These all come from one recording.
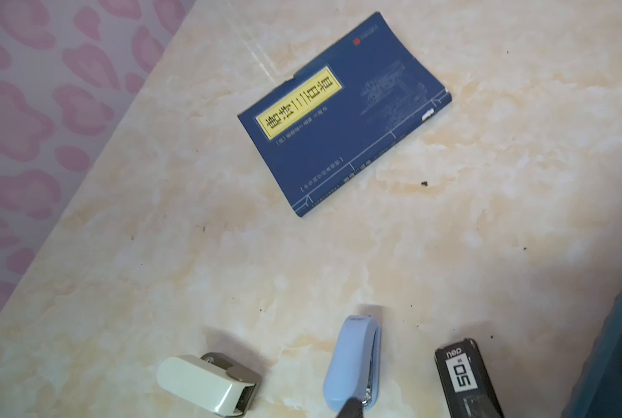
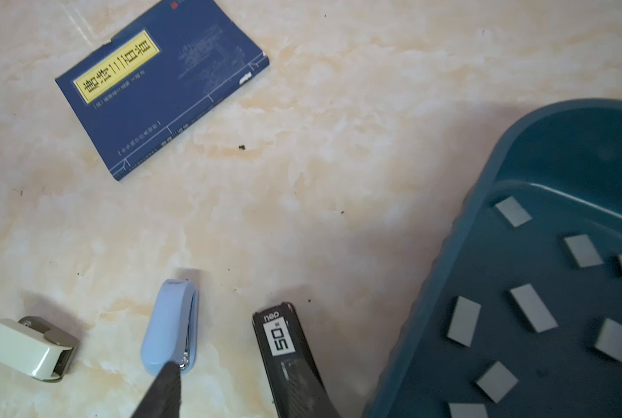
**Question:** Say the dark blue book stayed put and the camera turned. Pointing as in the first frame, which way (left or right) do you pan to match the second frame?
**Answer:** Right.

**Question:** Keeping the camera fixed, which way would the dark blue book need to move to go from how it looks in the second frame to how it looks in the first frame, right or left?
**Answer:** Right.

